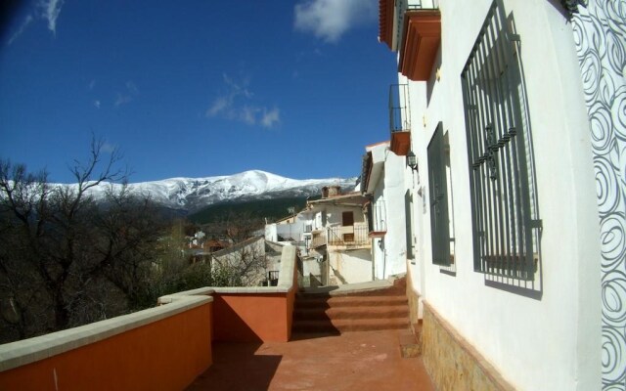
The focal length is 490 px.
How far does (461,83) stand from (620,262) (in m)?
2.42

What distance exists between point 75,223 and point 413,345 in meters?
14.6

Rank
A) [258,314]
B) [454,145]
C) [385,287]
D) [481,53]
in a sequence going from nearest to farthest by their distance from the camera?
[481,53] < [454,145] < [258,314] < [385,287]

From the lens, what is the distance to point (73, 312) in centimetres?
1617

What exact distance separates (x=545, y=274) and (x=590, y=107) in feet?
2.67

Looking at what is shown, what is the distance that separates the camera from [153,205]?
20.9 metres

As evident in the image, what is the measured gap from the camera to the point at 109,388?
3.89 meters

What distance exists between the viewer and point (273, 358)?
25.3 feet

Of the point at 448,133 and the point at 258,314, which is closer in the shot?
the point at 448,133

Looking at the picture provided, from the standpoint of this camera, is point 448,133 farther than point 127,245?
No

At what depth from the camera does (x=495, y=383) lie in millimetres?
2977

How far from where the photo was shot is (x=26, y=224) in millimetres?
17469

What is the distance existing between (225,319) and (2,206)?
12.7 m

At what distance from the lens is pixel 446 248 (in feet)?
16.8

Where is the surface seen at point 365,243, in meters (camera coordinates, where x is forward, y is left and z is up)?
(26.36, -2.83, -2.62)

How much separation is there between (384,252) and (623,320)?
46.7 feet

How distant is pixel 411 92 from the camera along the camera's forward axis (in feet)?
28.2

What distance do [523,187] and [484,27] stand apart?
3.88 ft

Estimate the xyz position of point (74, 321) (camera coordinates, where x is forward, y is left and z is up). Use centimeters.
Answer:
(1583, 774, -408)

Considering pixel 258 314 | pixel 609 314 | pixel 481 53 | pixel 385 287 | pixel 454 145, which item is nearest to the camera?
pixel 609 314

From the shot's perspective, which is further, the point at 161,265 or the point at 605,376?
the point at 161,265

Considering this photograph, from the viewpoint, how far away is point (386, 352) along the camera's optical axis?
7.85m

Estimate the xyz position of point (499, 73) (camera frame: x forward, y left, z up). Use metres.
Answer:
(2.88, -1.10, 0.72)
